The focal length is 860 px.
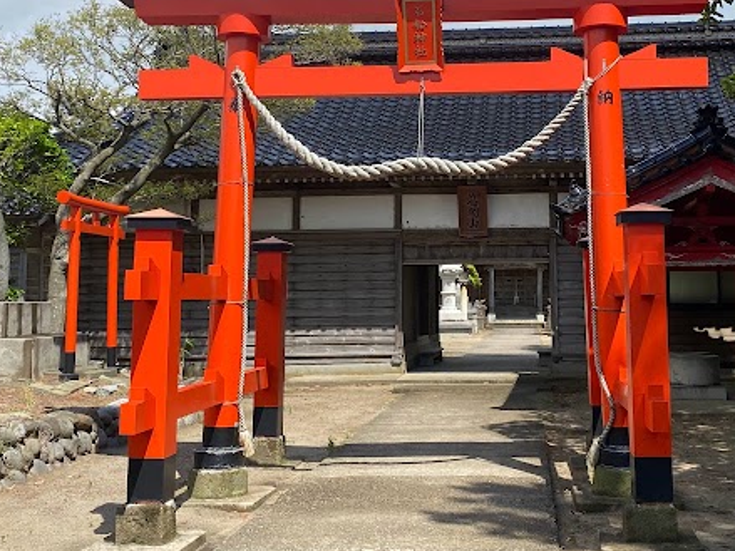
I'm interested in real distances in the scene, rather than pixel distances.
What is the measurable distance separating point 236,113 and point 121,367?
8.95 metres

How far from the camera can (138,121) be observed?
12747 mm

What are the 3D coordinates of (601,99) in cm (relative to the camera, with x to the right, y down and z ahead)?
(176, -132, 628)

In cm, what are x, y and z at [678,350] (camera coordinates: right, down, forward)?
(457, 111, 1244)

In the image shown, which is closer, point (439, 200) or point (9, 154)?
point (9, 154)

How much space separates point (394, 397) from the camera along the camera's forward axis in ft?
42.9

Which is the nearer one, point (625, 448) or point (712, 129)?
point (625, 448)

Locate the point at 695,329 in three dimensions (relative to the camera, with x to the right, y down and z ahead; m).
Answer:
(5.41, 0.89, 13.91)

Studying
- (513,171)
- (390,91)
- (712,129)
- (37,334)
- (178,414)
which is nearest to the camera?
(178,414)

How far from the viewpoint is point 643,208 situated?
506cm

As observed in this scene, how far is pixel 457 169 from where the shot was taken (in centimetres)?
643

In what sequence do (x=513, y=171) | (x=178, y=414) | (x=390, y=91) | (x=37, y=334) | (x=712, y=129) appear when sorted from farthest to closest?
(x=513, y=171), (x=37, y=334), (x=712, y=129), (x=390, y=91), (x=178, y=414)

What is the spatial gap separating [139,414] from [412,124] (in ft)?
39.8

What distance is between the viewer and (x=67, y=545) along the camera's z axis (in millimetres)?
5620

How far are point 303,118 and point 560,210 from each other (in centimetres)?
773

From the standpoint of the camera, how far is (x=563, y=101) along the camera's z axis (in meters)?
17.5

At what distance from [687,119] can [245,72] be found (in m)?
11.1

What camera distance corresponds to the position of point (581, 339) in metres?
14.5

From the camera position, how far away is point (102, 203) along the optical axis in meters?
11.5

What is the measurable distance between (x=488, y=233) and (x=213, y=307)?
28.4ft

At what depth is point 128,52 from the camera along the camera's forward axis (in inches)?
477

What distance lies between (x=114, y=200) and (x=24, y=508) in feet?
23.5

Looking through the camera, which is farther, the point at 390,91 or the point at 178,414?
the point at 390,91
